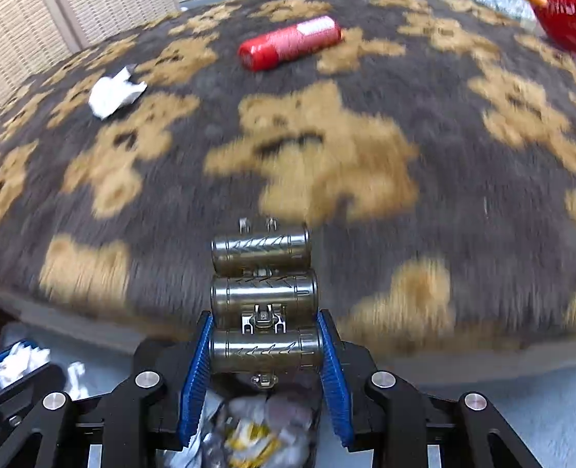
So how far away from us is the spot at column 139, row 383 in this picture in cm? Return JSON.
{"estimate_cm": 7.1}
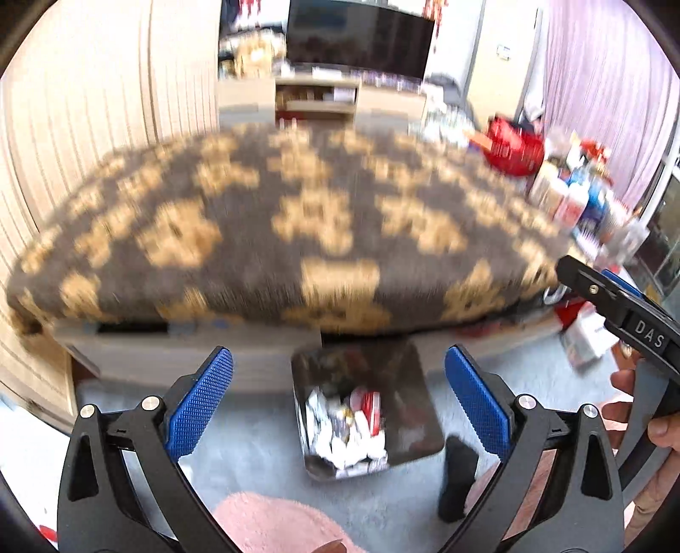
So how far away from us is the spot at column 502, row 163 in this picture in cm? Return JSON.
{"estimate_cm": 57.6}
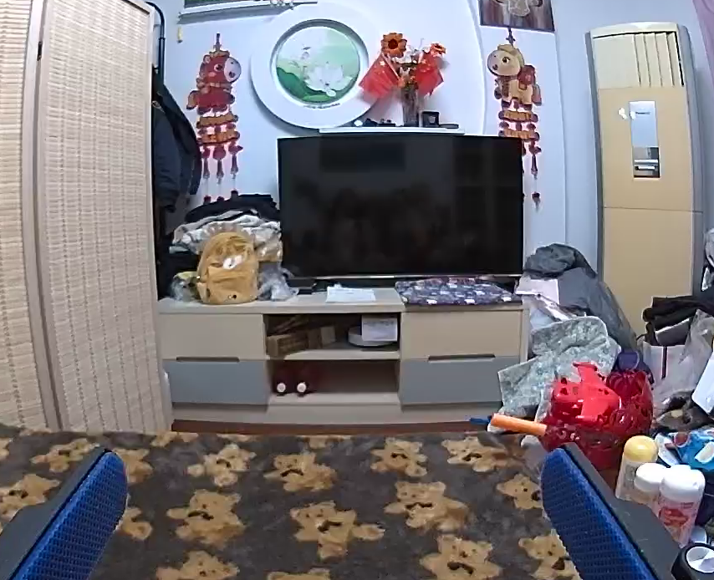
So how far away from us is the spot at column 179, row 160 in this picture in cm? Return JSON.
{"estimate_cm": 217.0}
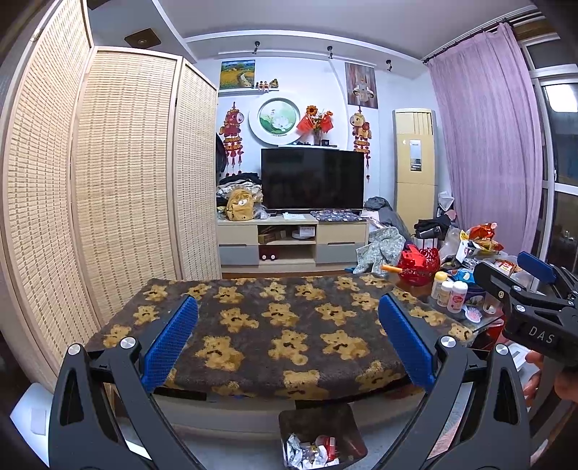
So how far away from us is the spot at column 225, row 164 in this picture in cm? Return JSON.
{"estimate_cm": 220.4}
